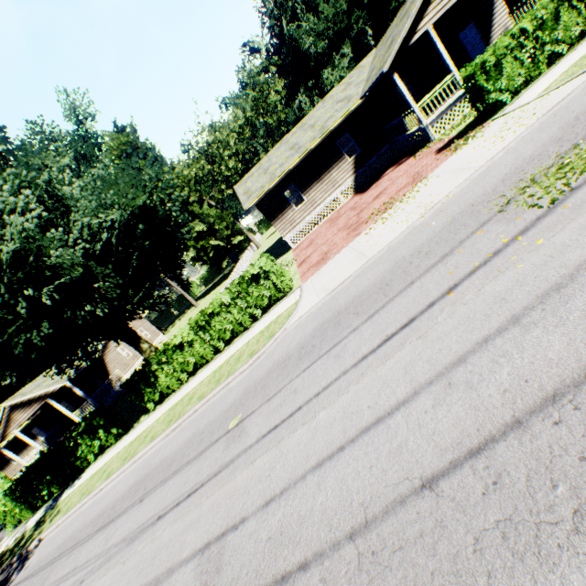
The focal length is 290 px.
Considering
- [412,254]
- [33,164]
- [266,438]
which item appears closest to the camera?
[266,438]

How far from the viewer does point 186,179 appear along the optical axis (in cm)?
4072

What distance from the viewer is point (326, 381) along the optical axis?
20.3ft

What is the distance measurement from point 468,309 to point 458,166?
300 inches

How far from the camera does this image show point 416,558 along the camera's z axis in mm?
2869

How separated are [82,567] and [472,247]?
1242 cm

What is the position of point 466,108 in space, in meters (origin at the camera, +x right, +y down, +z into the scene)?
(9.53, -10.13, 16.09)

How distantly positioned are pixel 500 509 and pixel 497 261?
4025 mm

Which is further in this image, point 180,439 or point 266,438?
point 180,439

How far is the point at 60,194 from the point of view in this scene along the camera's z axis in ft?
36.0

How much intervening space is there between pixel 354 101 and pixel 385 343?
1887cm

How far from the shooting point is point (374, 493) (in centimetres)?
366

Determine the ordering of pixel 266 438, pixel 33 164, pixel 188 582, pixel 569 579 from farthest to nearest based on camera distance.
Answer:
pixel 33 164 > pixel 266 438 > pixel 188 582 > pixel 569 579

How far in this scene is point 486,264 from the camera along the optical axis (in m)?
5.41

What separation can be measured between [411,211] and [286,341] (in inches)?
241

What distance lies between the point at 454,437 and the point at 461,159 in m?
10.4

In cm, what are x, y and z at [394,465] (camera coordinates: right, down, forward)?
(129, 221, 375)

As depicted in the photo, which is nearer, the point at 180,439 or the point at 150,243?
the point at 180,439

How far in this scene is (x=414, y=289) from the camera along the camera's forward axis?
254 inches

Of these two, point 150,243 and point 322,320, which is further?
point 150,243

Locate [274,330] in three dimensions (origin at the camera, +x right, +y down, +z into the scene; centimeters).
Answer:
(-69, 137, 1084)

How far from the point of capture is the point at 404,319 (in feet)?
19.4

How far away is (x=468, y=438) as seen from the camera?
11.0 feet
